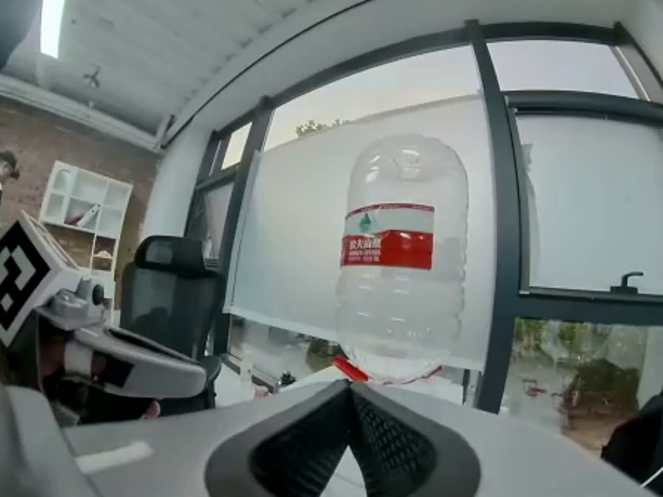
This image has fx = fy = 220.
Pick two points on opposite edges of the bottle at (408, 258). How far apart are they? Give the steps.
Actual size ≈ 20.3 cm
Edge pixels: (341, 255), (464, 261)
Apparent size = √((464 - 341)² + (261 - 255)²) = 123 px
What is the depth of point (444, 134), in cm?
86.2
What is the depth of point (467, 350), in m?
0.739
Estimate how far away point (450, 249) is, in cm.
32.7
